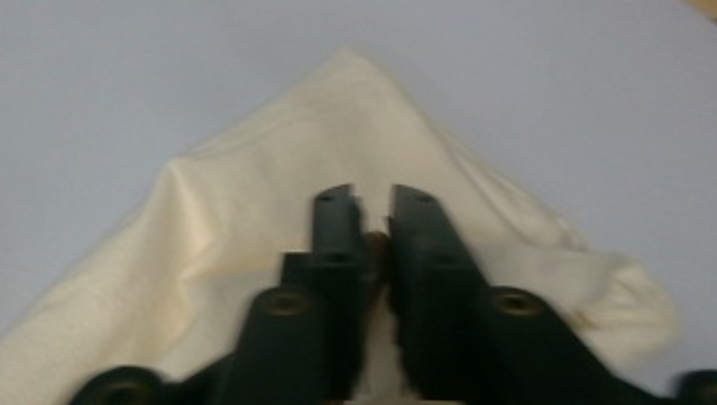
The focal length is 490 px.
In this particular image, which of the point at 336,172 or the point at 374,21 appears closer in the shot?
the point at 336,172

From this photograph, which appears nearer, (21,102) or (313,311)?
(313,311)

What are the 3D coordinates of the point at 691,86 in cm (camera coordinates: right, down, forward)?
(13.7, -4.8, 21.2)

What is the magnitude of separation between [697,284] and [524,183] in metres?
0.067

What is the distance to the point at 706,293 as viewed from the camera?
17.5 centimetres

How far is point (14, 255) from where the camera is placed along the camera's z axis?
146 mm

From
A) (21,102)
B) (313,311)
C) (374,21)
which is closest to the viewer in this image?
(313,311)

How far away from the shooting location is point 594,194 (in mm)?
185

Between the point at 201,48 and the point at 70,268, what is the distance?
9.5 centimetres

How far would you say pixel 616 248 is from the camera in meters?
0.177

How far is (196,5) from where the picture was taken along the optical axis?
0.194 meters

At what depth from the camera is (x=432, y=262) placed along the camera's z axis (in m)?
0.079

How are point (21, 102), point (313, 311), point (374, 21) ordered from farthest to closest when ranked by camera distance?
point (374, 21) > point (21, 102) > point (313, 311)

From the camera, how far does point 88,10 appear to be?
0.187 metres

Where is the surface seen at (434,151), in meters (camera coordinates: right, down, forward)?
(0.027, -0.018, 0.176)

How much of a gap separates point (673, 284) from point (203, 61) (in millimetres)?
187

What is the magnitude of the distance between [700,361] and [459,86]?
123 millimetres

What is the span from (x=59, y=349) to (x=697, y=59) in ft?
0.866

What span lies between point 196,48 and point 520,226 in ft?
0.452

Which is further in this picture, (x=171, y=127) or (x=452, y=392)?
(x=171, y=127)

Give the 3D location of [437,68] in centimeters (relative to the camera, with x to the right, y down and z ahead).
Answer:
(3.1, -5.3, 19.7)

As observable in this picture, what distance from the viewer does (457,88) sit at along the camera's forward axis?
19.5 centimetres

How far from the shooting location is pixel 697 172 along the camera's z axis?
7.69 inches
